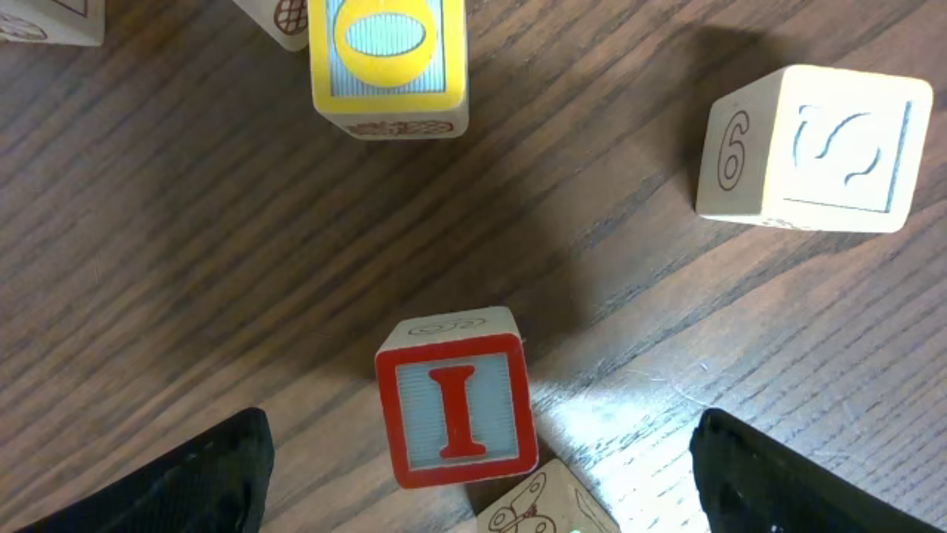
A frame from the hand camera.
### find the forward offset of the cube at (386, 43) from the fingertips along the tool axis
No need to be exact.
3 cm

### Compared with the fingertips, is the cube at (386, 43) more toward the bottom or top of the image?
top

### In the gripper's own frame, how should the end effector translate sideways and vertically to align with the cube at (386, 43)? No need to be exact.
left 2 cm, up 7 cm

